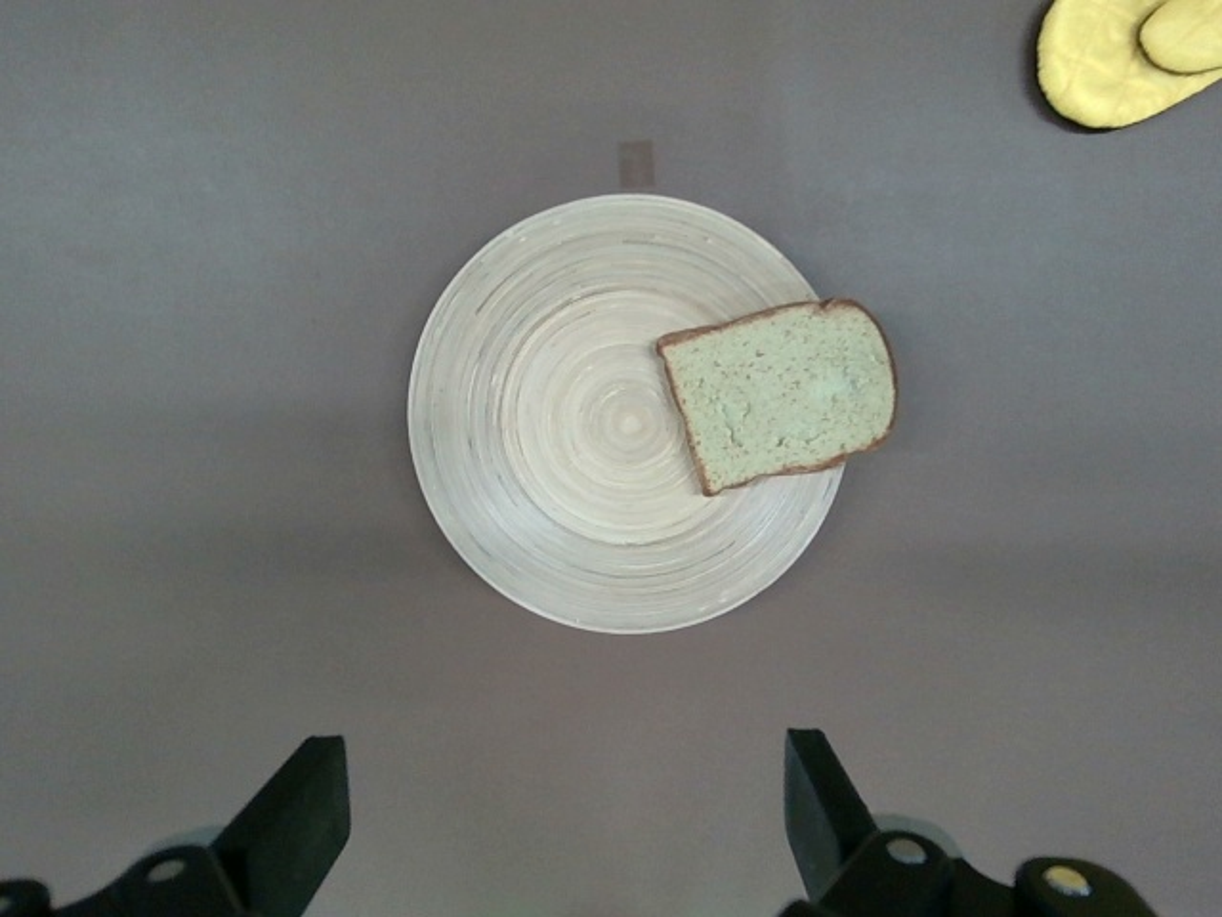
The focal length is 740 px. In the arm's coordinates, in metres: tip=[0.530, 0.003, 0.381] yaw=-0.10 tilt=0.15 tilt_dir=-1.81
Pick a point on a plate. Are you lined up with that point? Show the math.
Plate: at (545, 425)
Where the gripper would land: (613, 431)
Gap right in the picture ≈ -0.049 m
Gap up in the picture ≈ 0.006 m
Picture right, in the arm's axes = (cos(yaw), sin(yaw)) = (cos(-0.10), sin(-0.10)) = (0.995, -0.100)
Picture up, in the arm's axes = (-sin(yaw), cos(yaw)) = (0.100, 0.995)
Move = gap right × picture right + gap up × picture up = -0.049 × (0.995, -0.100) + 0.006 × (0.100, 0.995) = (-0.048, 0.011) m
Target = tip + move = (0.530, 0.003) + (-0.048, 0.011) = (0.482, 0.014) m
Distance to move = √((-0.048)² + 0.011²) = 0.049 m
Lined up (within 0.02 m)? 0.049 ≥ 0.02, so no
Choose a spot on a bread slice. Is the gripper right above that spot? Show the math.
Bread slice: at (783, 390)
Where the gripper would land: (613, 431)
Gap right in the picture ≈ 0.113 m
Gap up in the picture ≈ 0.033 m
Picture right, in the arm's axes = (cos(yaw), sin(yaw)) = (cos(-0.10), sin(-0.10)) = (0.995, -0.100)
Picture up, in the arm's axes = (-sin(yaw), cos(yaw)) = (0.100, 0.995)
Move = gap right × picture right + gap up × picture up = 0.113 × (0.995, -0.100) + 0.033 × (0.100, 0.995) = (0.116, 0.022) m
Target = tip + move = (0.530, 0.003) + (0.116, 0.022) = (0.646, 0.025) m
Distance to move = √(0.116² + 0.022²) = 0.118 m
Lined up (within 0.02 m)? 0.118 ≥ 0.02, so no
